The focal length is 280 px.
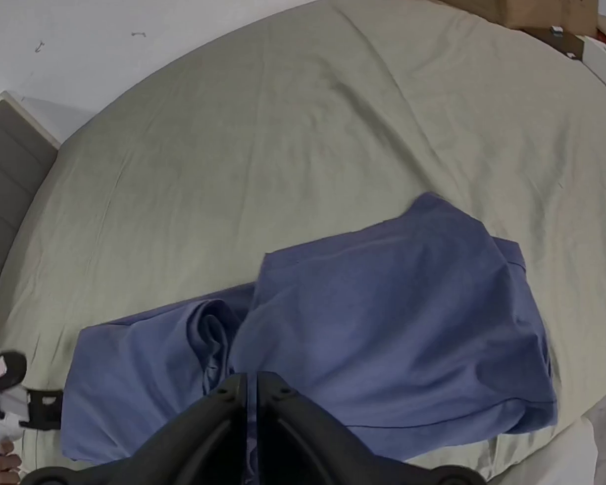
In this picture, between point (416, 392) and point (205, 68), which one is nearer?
point (416, 392)

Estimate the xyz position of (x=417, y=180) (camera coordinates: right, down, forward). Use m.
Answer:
(0.115, -0.061, 0.264)

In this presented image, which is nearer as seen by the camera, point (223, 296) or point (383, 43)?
point (223, 296)

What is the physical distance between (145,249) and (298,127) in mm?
253

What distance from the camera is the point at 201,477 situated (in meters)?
0.049

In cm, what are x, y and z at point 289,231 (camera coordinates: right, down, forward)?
(-1.2, -1.1, 27.1)

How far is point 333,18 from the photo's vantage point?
59.5 centimetres

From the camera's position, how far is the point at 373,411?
0.523 ft

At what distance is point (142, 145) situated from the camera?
0.480 m

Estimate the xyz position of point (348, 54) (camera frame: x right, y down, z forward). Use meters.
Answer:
(0.097, -0.339, 0.442)

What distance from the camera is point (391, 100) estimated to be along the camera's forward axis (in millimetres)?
339

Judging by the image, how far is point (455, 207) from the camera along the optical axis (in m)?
0.234

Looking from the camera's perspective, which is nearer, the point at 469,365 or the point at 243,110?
the point at 469,365

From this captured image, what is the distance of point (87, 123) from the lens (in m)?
0.819

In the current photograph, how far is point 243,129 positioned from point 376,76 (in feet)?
0.724

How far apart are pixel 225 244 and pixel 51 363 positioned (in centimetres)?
31.3

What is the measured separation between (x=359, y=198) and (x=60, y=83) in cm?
120.4

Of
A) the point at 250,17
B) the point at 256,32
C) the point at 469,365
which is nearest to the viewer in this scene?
the point at 469,365

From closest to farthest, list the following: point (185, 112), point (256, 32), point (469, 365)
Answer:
1. point (469, 365)
2. point (185, 112)
3. point (256, 32)

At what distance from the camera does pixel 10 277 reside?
0.426 m

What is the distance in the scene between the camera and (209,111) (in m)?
0.459

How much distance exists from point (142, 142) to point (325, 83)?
37.4 centimetres

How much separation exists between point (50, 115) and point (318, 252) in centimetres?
127.5
